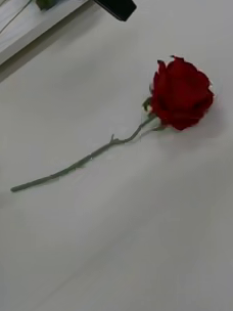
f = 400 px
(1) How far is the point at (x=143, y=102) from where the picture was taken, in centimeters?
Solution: 56.4 cm
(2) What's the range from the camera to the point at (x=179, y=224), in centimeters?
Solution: 43.7 cm
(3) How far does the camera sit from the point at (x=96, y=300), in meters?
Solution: 0.430 m
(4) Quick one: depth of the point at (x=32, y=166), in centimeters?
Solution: 58.9 cm
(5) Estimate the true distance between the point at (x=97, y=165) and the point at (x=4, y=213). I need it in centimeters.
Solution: 14.9 cm
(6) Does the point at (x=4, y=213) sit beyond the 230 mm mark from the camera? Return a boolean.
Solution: true
